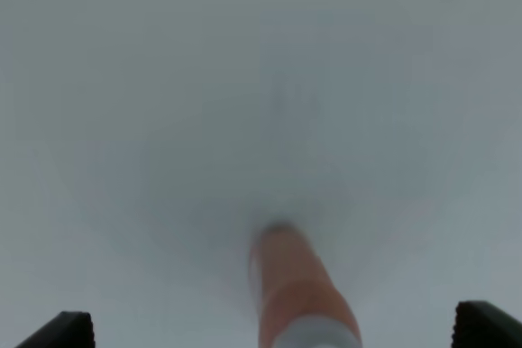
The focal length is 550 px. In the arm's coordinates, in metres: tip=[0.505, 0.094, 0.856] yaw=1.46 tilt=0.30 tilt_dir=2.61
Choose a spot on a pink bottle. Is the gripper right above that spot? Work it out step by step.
Pink bottle: at (300, 315)
Spot straight below the gripper: (237, 219)
Offset right in the image ≈ 0.010 m
Offset up in the image ≈ -0.010 m
Image right, in the arm's axes = (cos(yaw), sin(yaw)) = (cos(1.46), sin(1.46)) = (0.111, 0.994)
Image up, in the arm's axes = (-sin(yaw), cos(yaw)) = (-0.994, 0.111)
Move = offset right · image right + offset up · image up = 0.010 · (0.111, 0.994) + (-0.010) · (-0.994, 0.111) = (0.011, 0.009) m
New position = tip + move = (0.505, 0.094) + (0.011, 0.009) = (0.516, 0.103) m
Length of the move = √(0.011² + 0.009²) = 0.014 m
Lined up (within 0.02 m)? 0.014 < 0.02, so yes
